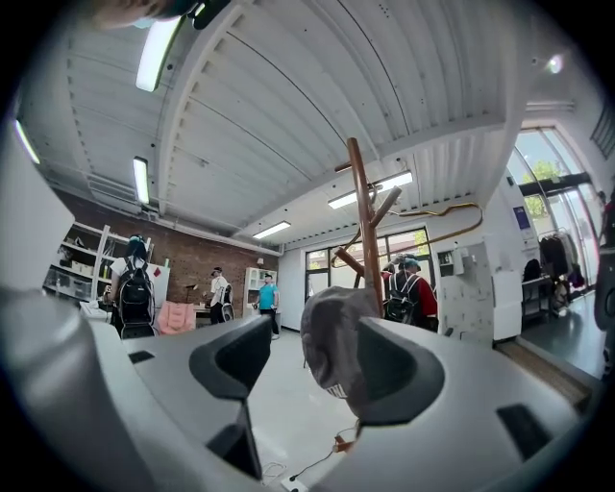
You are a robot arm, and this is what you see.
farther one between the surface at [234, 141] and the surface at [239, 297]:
surface at [239, 297]
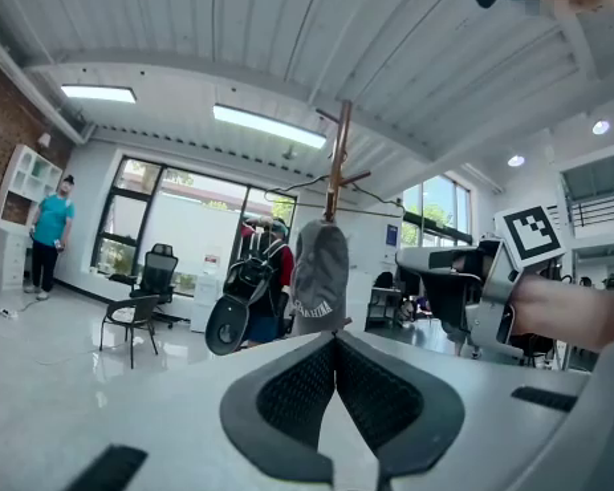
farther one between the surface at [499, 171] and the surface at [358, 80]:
surface at [499, 171]
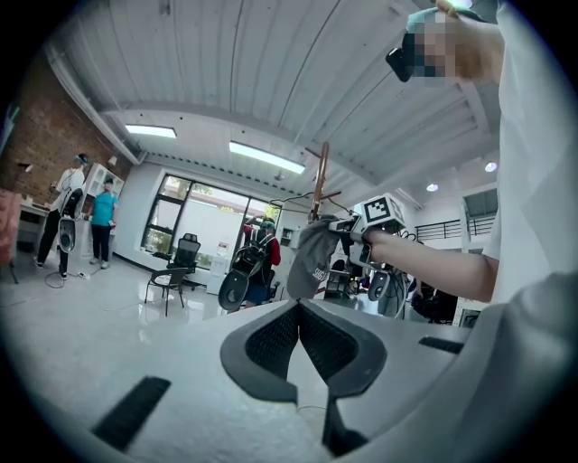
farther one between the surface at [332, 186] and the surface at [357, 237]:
surface at [332, 186]
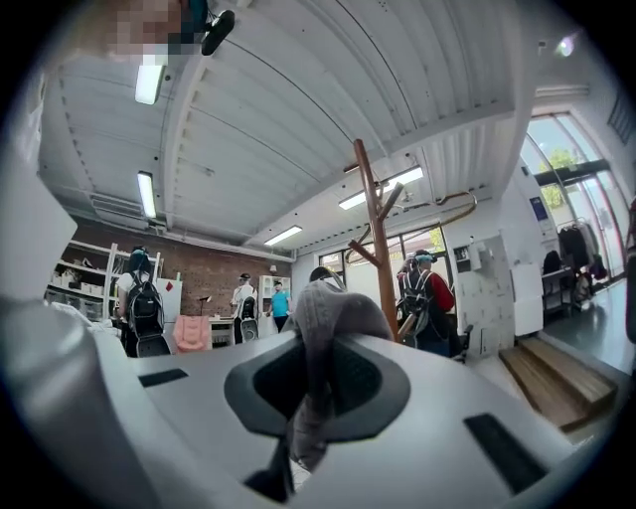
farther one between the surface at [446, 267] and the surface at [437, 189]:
surface at [446, 267]
